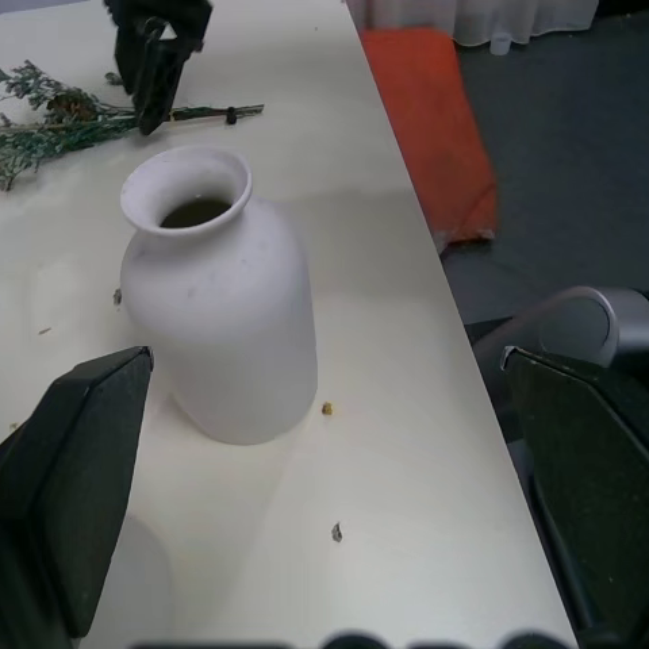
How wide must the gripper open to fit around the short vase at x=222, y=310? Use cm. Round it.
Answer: 7 cm
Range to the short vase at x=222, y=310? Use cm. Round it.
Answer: 19 cm
